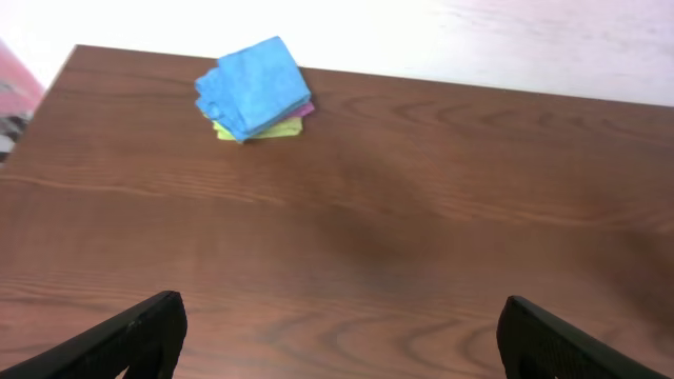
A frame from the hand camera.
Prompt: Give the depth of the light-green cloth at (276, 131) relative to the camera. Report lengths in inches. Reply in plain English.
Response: In camera coordinates, the light-green cloth at (276, 131) has a depth of 25.9 in.

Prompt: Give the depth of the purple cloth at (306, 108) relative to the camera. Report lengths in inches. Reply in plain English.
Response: In camera coordinates, the purple cloth at (306, 108) has a depth of 25.8 in.

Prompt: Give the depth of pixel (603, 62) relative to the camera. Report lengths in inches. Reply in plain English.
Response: In camera coordinates, pixel (603, 62) has a depth of 30.7 in.

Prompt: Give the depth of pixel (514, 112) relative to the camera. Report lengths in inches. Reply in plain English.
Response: In camera coordinates, pixel (514, 112) has a depth of 30.5 in.

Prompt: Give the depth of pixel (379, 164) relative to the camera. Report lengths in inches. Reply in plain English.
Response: In camera coordinates, pixel (379, 164) has a depth of 26.5 in.

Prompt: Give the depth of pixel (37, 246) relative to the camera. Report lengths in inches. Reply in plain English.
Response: In camera coordinates, pixel (37, 246) has a depth of 21.3 in.

